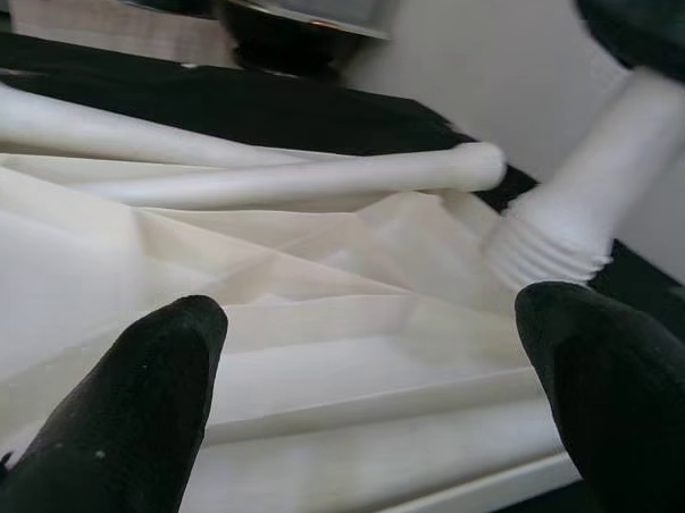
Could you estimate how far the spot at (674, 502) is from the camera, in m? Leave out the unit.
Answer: 0.060
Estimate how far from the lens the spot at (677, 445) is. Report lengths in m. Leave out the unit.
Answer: 0.060
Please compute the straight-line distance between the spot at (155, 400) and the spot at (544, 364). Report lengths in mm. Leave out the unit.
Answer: 68
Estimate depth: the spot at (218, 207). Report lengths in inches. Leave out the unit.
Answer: 12.6
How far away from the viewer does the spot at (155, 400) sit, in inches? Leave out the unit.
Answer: 2.6
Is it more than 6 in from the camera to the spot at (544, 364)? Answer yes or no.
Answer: no
